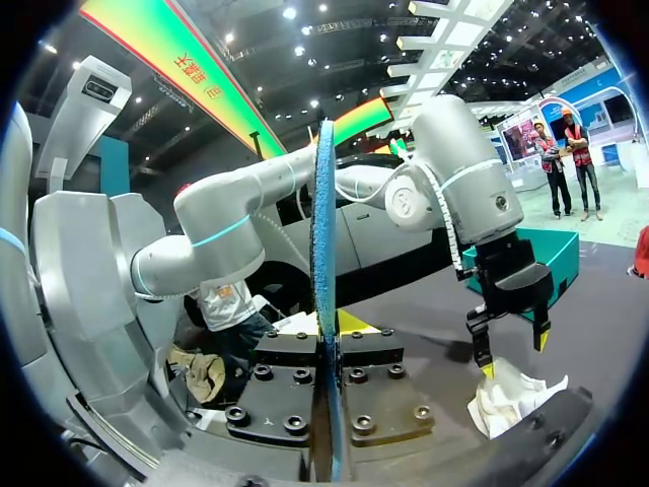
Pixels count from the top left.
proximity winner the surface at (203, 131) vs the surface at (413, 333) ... The surface at (413, 333).
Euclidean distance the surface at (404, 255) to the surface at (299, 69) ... 5.48 metres.
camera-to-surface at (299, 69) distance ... 4.63 metres.
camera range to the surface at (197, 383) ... 1.16 metres.
